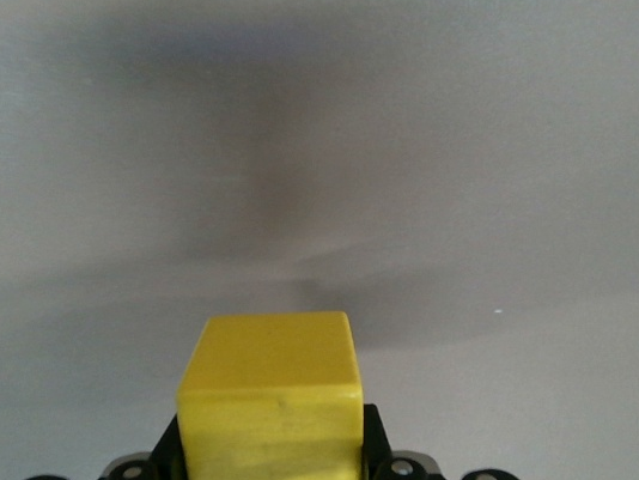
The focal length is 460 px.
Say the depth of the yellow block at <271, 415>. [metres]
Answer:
I'd say 0.123 metres.
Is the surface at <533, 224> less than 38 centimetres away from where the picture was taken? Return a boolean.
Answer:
true
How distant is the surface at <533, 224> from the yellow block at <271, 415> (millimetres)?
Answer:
It comes to 124 millimetres.
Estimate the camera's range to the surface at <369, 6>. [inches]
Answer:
Roughly 5.8 inches from the viewpoint.
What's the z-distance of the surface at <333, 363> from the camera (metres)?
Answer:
0.133 metres from the camera.
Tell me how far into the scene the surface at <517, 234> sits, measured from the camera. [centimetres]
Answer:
Roughly 18.3 centimetres from the viewpoint.
